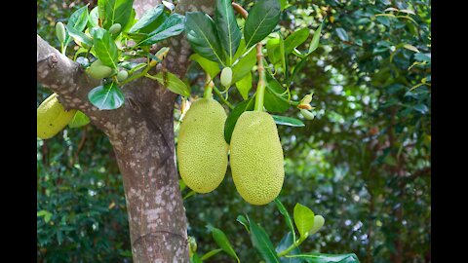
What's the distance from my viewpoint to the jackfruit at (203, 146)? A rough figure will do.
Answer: 3.0 m.
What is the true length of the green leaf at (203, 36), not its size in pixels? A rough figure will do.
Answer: 0.2 m.
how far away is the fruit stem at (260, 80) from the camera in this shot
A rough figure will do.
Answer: 3.1 m.
